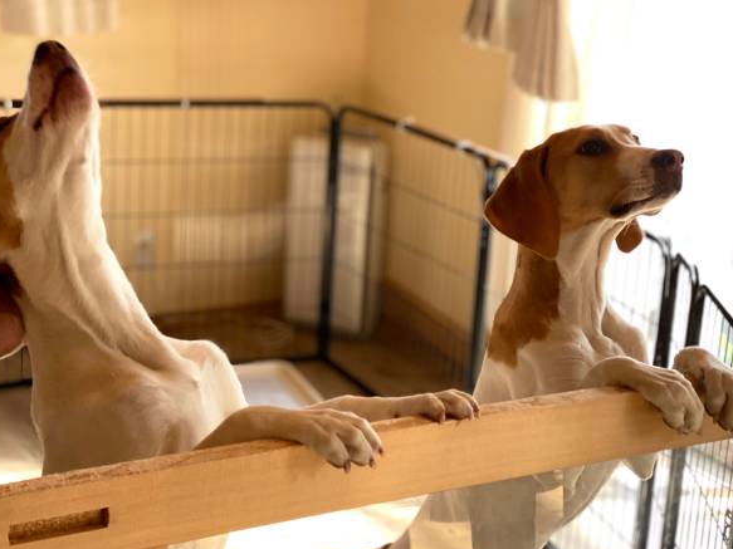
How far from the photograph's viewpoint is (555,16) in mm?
3250

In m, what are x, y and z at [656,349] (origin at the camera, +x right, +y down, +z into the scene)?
(0.59, 0.15, 2.47)

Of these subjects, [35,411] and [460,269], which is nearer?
[35,411]

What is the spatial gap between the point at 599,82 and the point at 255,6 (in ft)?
5.30

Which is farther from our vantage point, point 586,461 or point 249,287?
point 249,287

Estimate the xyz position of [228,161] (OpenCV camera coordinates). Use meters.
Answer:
(-0.51, -0.42, 4.53)

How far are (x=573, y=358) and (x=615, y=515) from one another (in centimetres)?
64

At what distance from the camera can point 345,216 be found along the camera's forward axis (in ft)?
14.4

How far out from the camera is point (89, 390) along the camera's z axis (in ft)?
4.72

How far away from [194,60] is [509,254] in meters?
1.49

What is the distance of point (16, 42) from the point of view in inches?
159

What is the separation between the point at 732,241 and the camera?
134 inches

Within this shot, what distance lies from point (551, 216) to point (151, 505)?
2.57 ft

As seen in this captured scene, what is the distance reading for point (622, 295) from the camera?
320 cm

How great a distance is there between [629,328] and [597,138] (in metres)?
0.31

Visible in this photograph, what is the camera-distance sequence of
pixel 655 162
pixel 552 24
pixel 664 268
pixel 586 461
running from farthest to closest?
pixel 552 24 > pixel 664 268 > pixel 655 162 > pixel 586 461

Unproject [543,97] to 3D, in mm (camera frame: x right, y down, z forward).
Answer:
(484, -484, 3311)

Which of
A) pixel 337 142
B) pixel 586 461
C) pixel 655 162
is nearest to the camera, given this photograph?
pixel 586 461

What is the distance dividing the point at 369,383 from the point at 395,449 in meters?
2.75

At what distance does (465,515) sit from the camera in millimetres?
1391

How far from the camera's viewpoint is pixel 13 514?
1025 mm

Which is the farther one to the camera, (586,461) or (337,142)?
(337,142)

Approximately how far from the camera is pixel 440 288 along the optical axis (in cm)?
427
